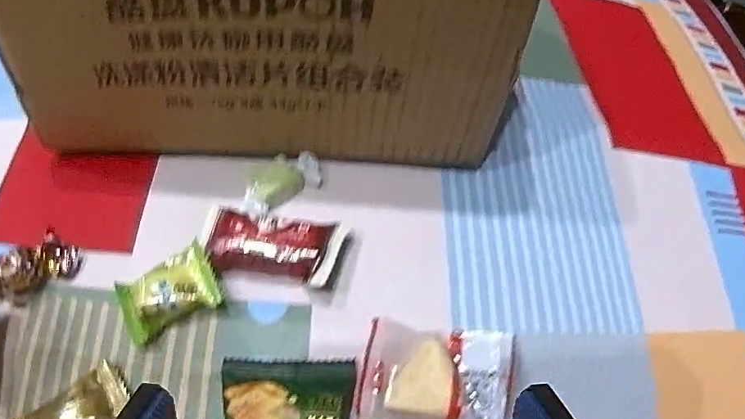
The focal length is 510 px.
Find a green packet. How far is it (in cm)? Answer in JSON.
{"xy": [169, 299], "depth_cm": 19.4}
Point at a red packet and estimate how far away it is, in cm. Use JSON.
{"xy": [280, 245], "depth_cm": 20.6}
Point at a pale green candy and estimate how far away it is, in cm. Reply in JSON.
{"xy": [280, 180], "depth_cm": 23.1}
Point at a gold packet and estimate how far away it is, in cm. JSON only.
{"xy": [67, 417], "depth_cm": 17.4}
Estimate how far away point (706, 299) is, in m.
0.220
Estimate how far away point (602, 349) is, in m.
0.206
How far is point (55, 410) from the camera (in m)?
0.175
